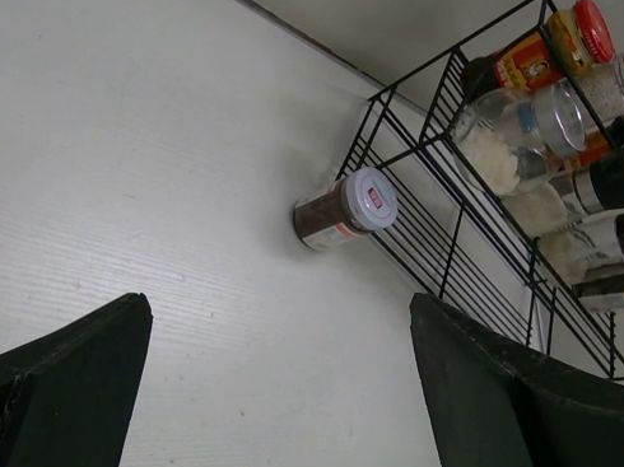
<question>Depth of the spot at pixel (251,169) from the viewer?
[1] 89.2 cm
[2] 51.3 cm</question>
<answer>2</answer>
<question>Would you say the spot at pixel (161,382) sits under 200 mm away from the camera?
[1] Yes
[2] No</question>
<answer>2</answer>
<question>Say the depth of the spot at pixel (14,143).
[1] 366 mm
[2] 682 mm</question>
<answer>1</answer>
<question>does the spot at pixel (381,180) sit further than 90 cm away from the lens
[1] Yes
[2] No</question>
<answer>2</answer>
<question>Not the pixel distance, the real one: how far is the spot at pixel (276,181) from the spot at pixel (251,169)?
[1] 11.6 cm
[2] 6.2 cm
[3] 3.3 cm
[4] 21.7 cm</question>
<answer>3</answer>
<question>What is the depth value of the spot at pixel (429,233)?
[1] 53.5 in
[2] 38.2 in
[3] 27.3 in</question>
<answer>3</answer>
